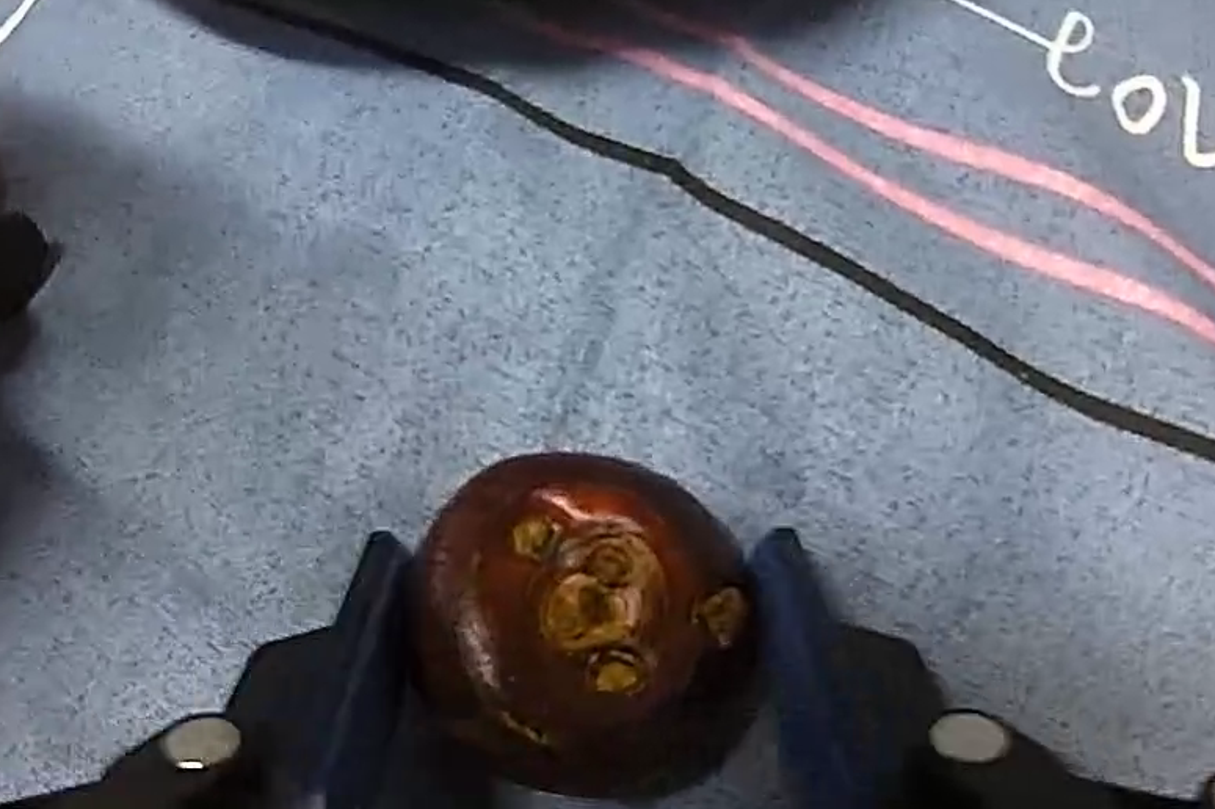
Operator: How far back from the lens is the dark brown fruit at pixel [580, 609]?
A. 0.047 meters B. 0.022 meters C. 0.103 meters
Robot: C. 0.103 meters
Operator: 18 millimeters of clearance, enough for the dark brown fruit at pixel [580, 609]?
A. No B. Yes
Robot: A. No
